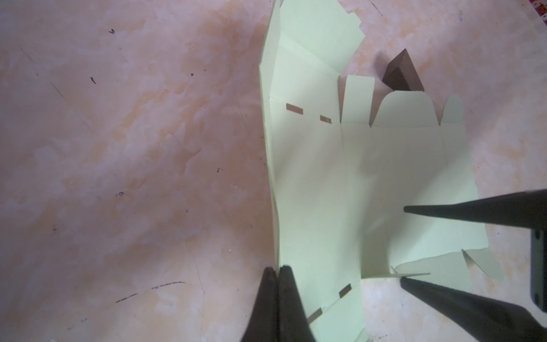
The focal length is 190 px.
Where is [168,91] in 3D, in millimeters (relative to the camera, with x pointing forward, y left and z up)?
(178, 101, 67)

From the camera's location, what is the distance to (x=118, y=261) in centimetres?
14.7

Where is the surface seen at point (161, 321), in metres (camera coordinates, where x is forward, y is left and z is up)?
(0.147, 0.089, -0.109)

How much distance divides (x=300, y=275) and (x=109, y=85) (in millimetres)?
215

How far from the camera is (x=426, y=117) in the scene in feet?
0.78

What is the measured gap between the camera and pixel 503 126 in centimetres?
28.4

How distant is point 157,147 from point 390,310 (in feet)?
0.87

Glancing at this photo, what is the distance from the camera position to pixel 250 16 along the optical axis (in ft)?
0.70

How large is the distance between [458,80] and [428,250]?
0.23 m

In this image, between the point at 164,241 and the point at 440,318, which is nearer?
the point at 164,241

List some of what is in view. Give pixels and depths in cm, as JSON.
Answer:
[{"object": "small dark brown wedge", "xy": [401, 74], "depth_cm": 22.3}]

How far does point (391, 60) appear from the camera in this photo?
0.24 metres

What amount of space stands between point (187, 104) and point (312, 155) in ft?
0.41

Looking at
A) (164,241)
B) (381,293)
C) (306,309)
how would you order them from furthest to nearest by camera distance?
(381,293)
(164,241)
(306,309)

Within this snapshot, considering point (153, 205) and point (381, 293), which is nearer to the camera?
point (153, 205)

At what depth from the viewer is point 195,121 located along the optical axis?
17.9cm

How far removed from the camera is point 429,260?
212mm

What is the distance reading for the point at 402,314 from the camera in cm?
19.5
